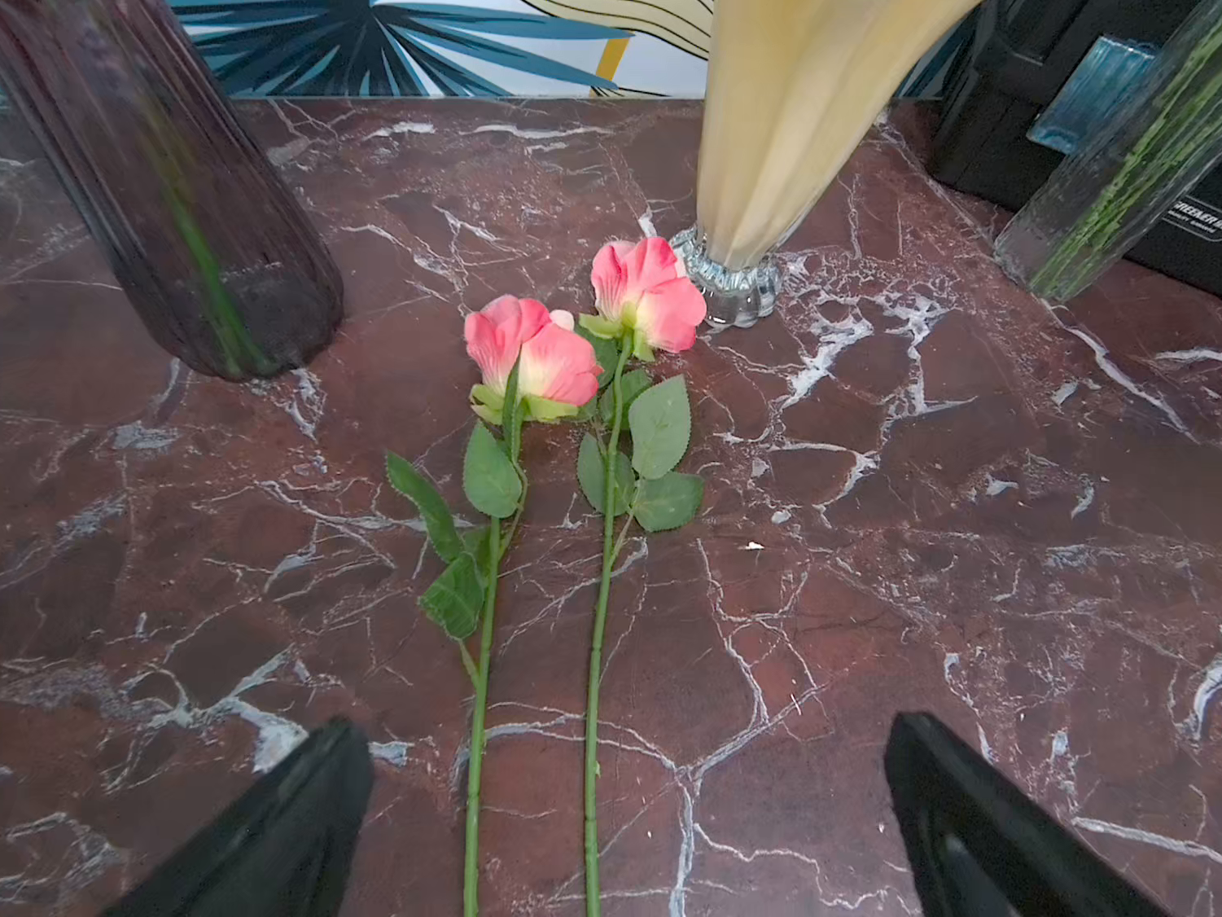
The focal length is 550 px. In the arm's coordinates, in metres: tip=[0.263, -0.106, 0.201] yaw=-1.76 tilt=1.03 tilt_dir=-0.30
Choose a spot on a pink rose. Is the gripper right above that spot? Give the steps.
Pink rose: at (647, 294)
Where the gripper would land: (558, 767)
Gap right in the picture: about 0.039 m
Gap up in the picture: about 0.239 m
Picture right, in the arm's axes = (cos(yaw), sin(yaw)) = (cos(-1.76), sin(-1.76)) = (-0.188, -0.982)
Picture up, in the arm's axes = (-sin(yaw), cos(yaw)) = (0.982, -0.188)
Move = gap right * picture right + gap up * picture up = 0.039 * (-0.188, -0.982) + 0.239 * (0.982, -0.188) = (0.227, -0.083) m
New position = tip + move = (0.263, -0.106) + (0.227, -0.083) = (0.490, -0.189) m
Length of the move = sqrt(0.227^2 + (-0.083)^2) = 0.242 m
Lined up (within 0.02 m)? 0.242 >= 0.02, so no
